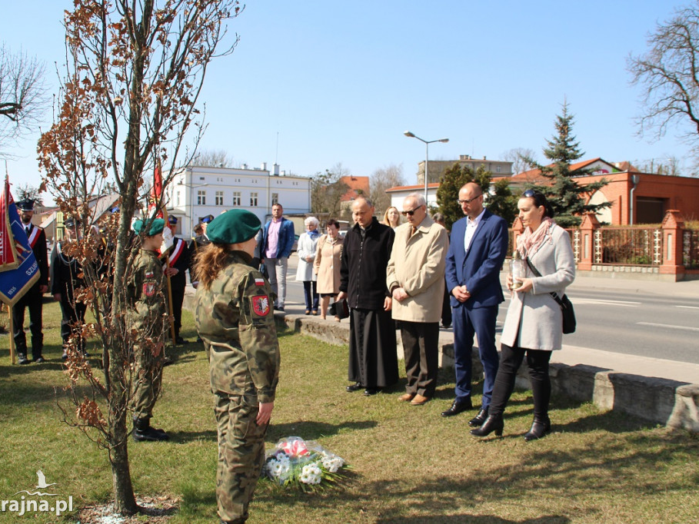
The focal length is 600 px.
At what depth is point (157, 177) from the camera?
11.5 feet

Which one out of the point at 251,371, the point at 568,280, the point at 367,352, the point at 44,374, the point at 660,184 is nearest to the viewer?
the point at 251,371

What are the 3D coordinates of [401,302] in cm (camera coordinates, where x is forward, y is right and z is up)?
(588, 50, -40)

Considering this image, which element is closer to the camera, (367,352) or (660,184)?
(367,352)

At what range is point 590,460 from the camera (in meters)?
4.24

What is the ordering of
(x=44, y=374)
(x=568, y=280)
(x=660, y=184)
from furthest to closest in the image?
(x=660, y=184) → (x=44, y=374) → (x=568, y=280)

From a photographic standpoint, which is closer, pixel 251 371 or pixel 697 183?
pixel 251 371

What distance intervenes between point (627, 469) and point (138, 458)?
137 inches

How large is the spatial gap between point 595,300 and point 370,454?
45.6ft

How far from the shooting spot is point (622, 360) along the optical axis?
661 centimetres

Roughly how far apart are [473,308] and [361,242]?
5.13 feet

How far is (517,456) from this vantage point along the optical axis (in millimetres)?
4398

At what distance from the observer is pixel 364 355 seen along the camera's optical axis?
244 inches

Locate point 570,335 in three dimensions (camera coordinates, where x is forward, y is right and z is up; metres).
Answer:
(10.04, 3.70, -1.23)

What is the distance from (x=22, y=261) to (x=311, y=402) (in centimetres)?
490

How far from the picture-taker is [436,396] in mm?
5922

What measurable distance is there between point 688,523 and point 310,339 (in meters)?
6.12

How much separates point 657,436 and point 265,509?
2.94m

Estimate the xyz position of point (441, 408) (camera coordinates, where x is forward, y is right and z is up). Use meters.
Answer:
(5.57, 0.85, -1.36)

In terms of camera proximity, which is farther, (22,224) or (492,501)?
(22,224)

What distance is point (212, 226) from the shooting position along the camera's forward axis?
3409mm

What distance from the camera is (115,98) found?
3.36m

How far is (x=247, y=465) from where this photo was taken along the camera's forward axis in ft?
10.9
